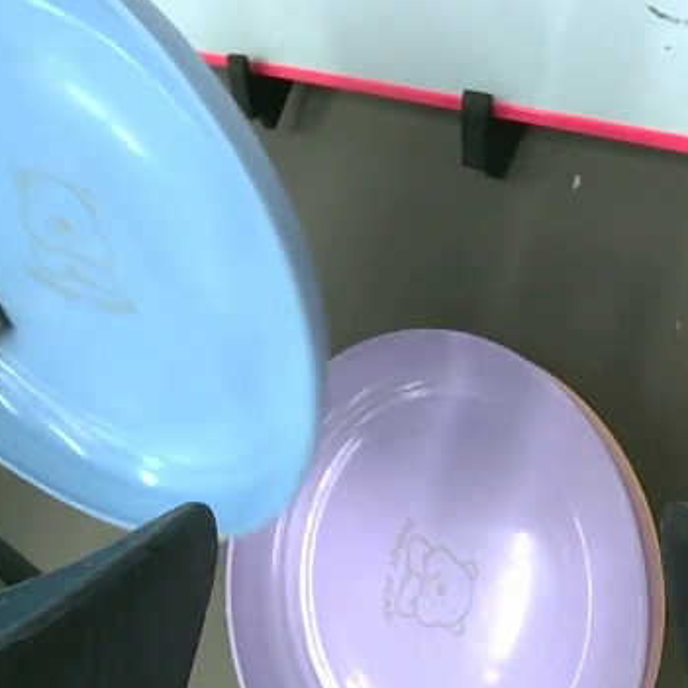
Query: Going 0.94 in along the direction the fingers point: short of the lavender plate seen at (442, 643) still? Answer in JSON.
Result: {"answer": true}
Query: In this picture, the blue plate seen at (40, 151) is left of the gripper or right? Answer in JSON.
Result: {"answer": "left"}
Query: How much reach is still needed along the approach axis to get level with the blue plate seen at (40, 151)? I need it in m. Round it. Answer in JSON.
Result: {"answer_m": 0.11}
